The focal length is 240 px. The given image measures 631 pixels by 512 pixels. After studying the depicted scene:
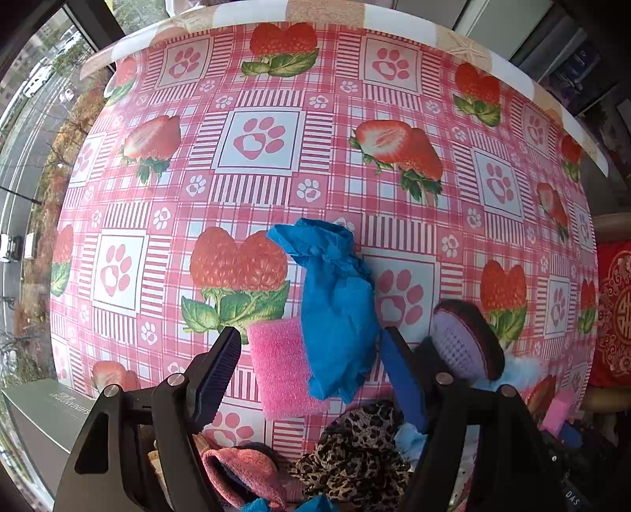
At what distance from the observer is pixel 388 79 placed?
0.19 m

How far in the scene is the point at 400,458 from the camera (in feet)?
0.46

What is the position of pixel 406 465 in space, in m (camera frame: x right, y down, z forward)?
(0.078, 0.160, 0.137)

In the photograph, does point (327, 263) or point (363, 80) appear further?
point (363, 80)

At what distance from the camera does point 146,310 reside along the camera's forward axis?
0.547 feet

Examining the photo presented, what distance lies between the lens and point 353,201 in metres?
0.18

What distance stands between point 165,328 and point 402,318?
18.8cm

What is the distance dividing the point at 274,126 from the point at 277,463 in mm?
293

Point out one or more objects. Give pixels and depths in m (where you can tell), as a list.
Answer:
- table (355, 118): 0.186 m
- blue glove (335, 307): 0.149 m
- pink sponge (280, 370): 0.148 m
- dark brush (469, 339)
- pink cloth (245, 473): 0.114 m
- leopard scrunchie (355, 445): 0.143 m

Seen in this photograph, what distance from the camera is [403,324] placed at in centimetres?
17.3

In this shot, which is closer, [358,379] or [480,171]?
[358,379]

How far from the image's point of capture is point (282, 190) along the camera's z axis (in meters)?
0.18

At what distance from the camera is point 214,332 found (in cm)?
16.9

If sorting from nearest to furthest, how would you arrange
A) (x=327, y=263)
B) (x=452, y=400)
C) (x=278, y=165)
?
(x=452, y=400) → (x=327, y=263) → (x=278, y=165)

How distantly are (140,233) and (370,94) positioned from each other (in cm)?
25.2

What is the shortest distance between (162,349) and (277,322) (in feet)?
0.34

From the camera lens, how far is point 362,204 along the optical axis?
7.07 inches

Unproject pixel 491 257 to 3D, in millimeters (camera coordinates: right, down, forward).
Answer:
(169, -11, 180)
